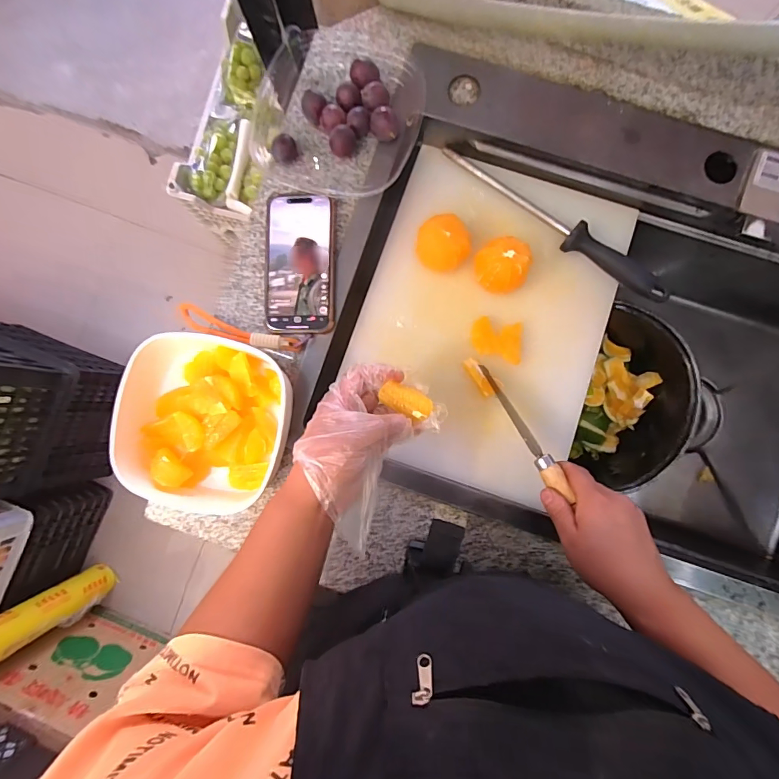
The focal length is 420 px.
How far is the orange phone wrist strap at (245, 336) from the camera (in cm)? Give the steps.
Edge pixels: (178, 309), (301, 349)
Real size across the view: about 14.4 cm
Size in pixels = sqrt((301 - 178)^2 + (349 - 309)^2) = 129 px
Depth = focal length * real size / size in pixels = 420 * 14.4 / 129 = 46.9 cm
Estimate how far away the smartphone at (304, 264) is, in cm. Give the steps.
Edge pixels: (301, 194), (299, 334)
Real size across the view: about 15.4 cm
Size in pixels = sqrt((301 - 299)^2 + (334 - 194)^2) = 140 px
Depth = focal length * real size / size in pixels = 420 * 15.4 / 140 = 46.2 cm
